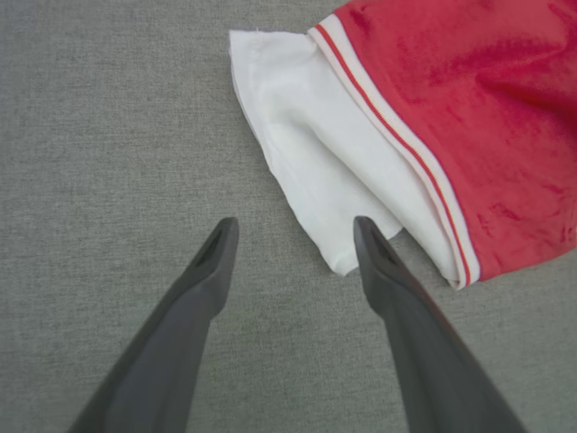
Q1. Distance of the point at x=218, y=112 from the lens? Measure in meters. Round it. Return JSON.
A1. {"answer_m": 0.15}

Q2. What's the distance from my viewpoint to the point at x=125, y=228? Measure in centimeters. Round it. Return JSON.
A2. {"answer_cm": 13}

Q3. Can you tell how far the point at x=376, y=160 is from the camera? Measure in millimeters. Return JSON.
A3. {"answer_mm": 148}

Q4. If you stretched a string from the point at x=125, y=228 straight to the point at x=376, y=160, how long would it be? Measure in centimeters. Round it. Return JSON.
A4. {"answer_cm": 13}

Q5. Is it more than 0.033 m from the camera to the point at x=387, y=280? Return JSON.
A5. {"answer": true}

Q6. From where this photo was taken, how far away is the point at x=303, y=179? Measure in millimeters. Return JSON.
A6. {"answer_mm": 149}

